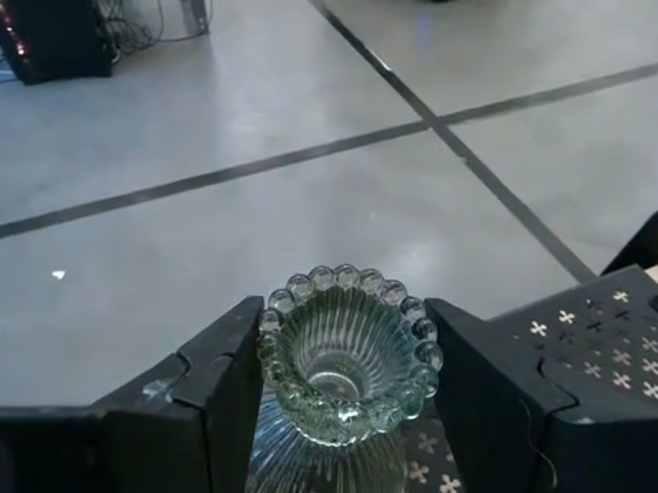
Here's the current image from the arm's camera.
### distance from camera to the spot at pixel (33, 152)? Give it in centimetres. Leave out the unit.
178.3

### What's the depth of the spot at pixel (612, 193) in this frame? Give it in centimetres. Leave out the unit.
150.2

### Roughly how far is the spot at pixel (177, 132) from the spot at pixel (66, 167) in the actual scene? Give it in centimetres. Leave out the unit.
46.9

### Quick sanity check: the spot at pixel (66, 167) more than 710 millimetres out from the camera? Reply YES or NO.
YES.

